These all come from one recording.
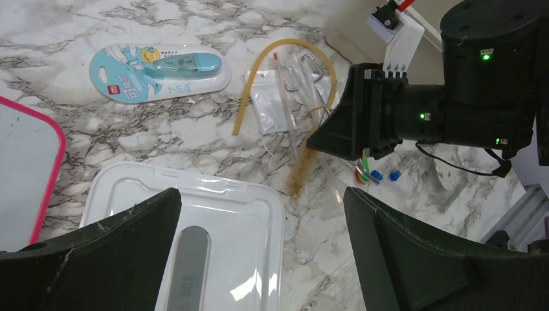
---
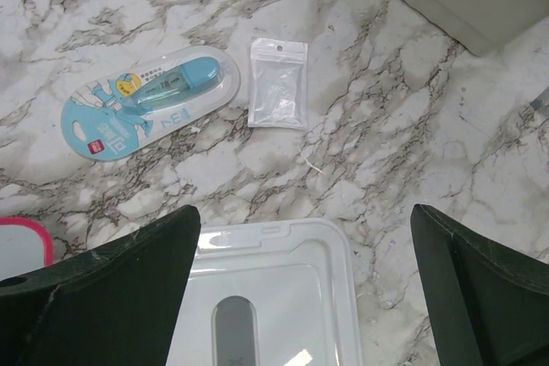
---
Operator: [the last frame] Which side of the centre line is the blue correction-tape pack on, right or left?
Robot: Left
